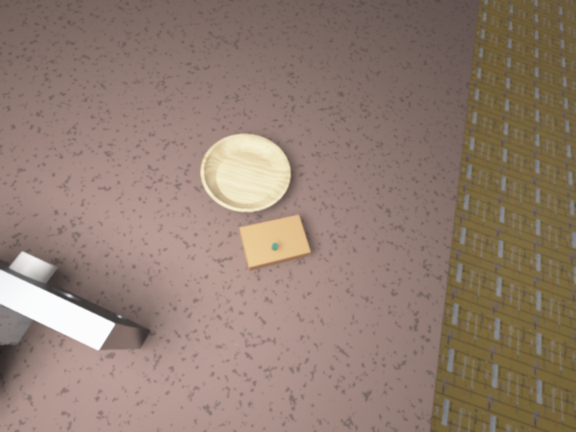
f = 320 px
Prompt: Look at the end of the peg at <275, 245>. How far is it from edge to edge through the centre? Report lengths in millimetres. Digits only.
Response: 9

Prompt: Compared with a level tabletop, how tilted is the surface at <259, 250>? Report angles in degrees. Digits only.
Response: 0

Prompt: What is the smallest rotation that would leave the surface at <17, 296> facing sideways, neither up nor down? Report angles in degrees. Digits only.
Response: 90

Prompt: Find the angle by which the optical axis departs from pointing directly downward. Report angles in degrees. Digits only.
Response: 24

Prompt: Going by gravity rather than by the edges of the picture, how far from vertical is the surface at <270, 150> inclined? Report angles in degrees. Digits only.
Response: 41

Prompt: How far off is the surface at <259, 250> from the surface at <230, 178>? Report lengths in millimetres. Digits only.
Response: 124

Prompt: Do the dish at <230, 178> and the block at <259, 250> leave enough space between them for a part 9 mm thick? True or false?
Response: True

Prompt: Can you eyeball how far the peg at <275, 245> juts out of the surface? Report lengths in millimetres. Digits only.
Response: 10

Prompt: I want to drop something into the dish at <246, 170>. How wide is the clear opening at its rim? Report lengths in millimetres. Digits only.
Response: 120

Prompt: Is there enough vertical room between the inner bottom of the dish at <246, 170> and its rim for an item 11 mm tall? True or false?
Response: True

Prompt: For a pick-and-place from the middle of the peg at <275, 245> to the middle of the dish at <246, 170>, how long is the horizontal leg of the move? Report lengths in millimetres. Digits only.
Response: 121

